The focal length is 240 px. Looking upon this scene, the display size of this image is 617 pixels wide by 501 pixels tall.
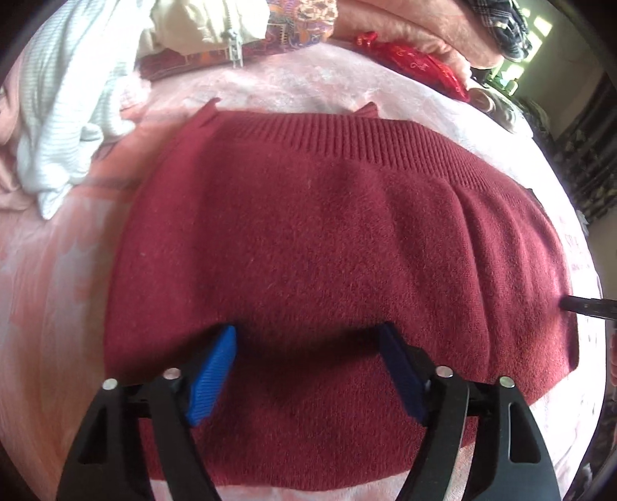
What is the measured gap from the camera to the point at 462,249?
0.466ft

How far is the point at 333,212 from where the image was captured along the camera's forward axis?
0.140 metres

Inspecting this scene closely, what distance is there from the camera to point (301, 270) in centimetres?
12.4

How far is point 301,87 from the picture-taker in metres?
0.251

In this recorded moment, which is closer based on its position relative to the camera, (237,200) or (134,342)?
(134,342)

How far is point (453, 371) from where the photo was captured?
67 millimetres

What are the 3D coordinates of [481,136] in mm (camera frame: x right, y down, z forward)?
(320, -232, 300)

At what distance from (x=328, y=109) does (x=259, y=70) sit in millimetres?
151

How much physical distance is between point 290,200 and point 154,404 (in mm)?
126

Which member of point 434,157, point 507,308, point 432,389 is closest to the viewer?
point 432,389

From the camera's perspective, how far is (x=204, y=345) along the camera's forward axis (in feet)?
0.334

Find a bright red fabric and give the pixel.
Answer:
[417, 62]

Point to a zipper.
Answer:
[235, 46]

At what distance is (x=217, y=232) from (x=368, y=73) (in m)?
0.412

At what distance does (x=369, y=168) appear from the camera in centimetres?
16.3

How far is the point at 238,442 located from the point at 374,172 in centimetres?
19.0

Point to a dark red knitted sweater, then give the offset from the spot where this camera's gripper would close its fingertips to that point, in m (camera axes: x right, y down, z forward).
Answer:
(339, 247), offset (0.019, -0.043, 0.002)

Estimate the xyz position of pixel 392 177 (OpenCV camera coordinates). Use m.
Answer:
(0.065, -0.064, 0.163)

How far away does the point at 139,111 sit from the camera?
8.15 inches

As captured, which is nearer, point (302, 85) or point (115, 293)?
point (115, 293)
